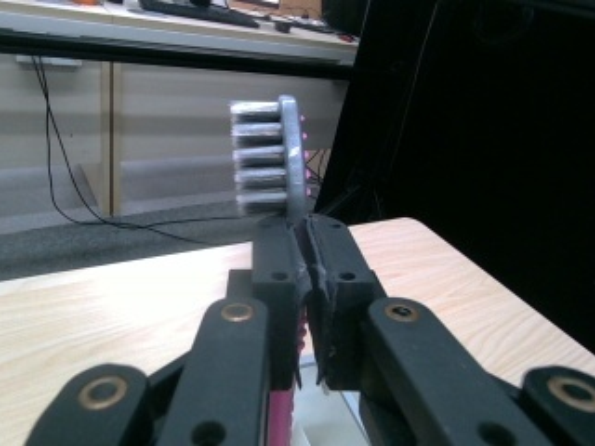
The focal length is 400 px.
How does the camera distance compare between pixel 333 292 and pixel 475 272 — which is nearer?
pixel 333 292

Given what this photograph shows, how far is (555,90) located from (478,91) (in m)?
0.213

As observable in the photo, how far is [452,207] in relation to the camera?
146.2 cm

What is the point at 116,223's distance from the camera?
5.016 ft

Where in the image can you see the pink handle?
(281, 413)

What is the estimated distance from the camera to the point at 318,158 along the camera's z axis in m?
2.254

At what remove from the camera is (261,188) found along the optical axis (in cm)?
11.0

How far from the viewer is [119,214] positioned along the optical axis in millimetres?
1581

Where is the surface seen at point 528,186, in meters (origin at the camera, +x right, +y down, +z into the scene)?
(0.678, -0.107, 1.257)

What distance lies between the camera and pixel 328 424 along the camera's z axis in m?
0.304

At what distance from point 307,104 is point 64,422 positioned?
184.4 centimetres

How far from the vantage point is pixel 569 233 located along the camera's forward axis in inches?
46.85

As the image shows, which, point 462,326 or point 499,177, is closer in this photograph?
point 462,326

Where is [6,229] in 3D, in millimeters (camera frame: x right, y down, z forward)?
(-1046, 23, 1340)

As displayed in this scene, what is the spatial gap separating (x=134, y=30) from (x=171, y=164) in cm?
67.5

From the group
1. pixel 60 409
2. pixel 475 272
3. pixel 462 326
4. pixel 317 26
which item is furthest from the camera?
pixel 317 26

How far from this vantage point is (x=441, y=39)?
4.563 feet

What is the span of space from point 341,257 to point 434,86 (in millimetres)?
1522
